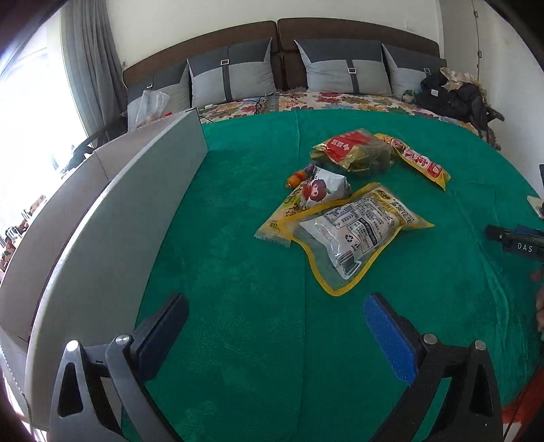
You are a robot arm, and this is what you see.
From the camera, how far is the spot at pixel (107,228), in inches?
5.7 in.
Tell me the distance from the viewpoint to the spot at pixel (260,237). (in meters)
0.219 m.
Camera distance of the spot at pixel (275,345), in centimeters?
14.4 cm.
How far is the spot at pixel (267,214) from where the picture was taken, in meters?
0.243 m.
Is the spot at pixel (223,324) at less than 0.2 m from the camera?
Yes.
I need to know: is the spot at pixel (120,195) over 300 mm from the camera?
No.
